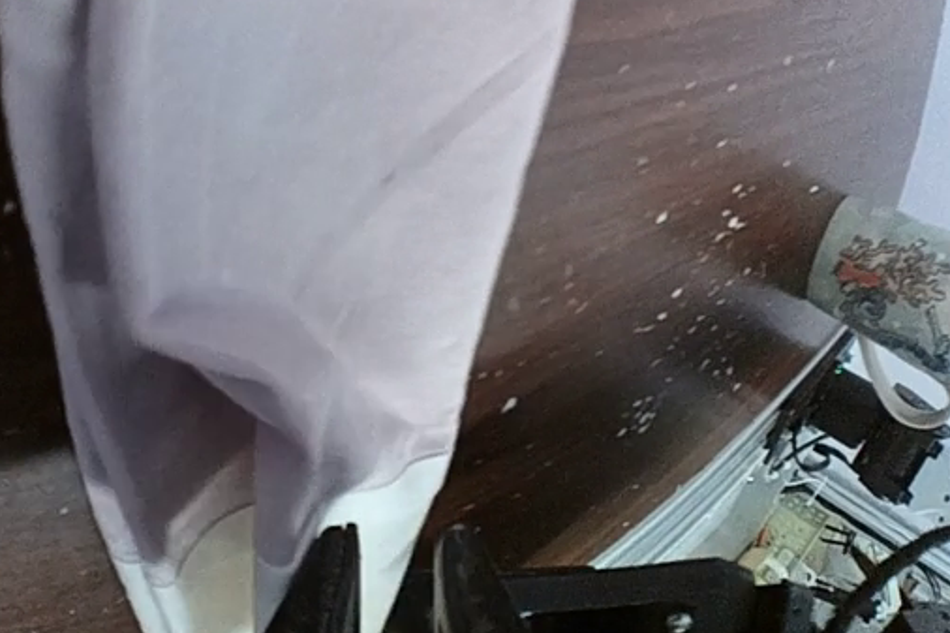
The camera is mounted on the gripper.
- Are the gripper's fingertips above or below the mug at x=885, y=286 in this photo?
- The gripper's fingertips appear below the mug at x=885, y=286 in the photo.
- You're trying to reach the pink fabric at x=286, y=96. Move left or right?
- It's left for the pink fabric at x=286, y=96.
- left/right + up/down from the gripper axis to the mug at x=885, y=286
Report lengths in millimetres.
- It's 274 millimetres right and 63 millimetres down.
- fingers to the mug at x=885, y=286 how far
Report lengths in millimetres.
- Looks like 337 millimetres.
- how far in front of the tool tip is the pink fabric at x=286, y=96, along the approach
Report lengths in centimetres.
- 2.9 centimetres in the pointing direction.
